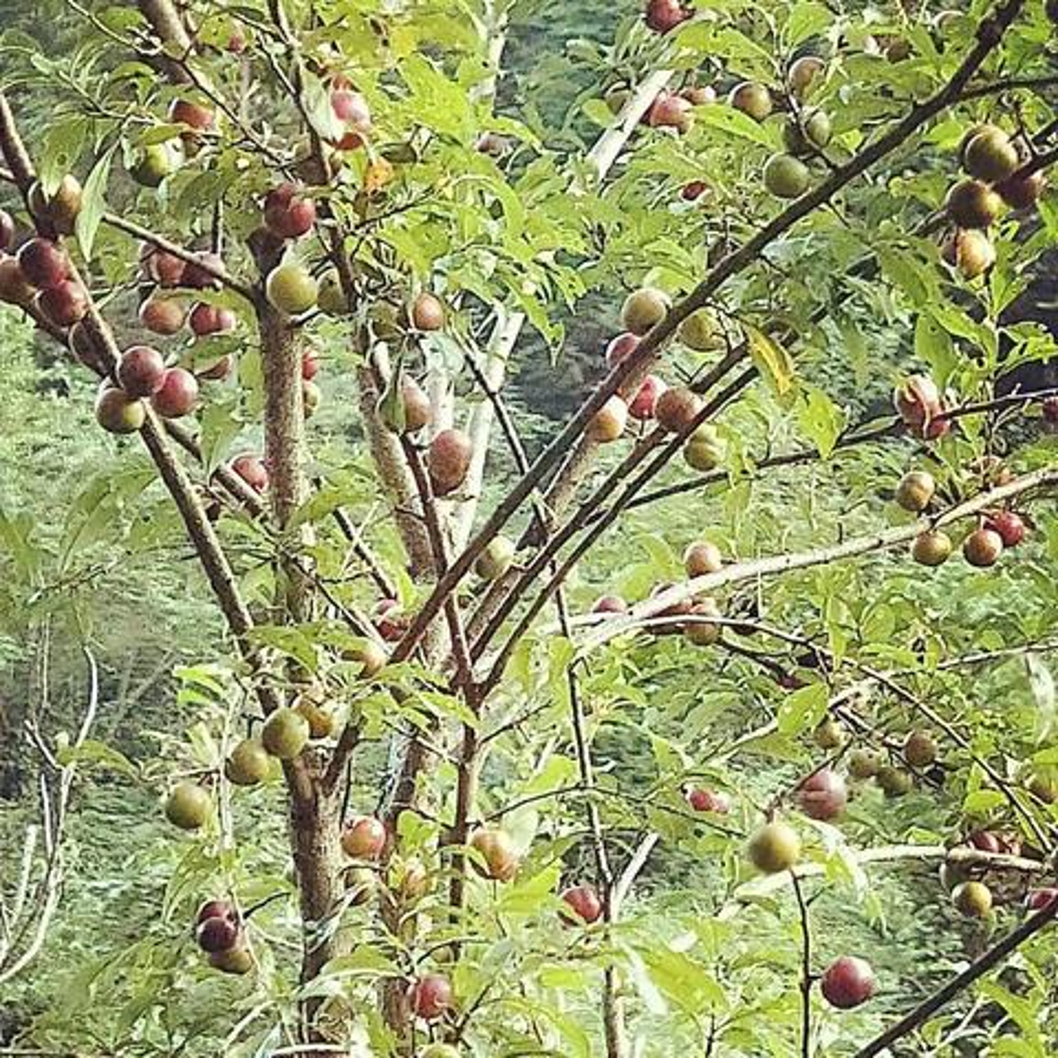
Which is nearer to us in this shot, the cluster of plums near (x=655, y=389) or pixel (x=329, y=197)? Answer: Pixel (x=329, y=197)
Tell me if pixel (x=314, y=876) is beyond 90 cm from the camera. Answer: Yes
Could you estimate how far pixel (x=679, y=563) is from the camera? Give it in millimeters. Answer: 2072 mm
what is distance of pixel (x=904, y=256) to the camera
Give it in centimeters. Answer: 155.5 cm
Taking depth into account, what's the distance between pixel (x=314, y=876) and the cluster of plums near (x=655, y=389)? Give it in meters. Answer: 0.464 m
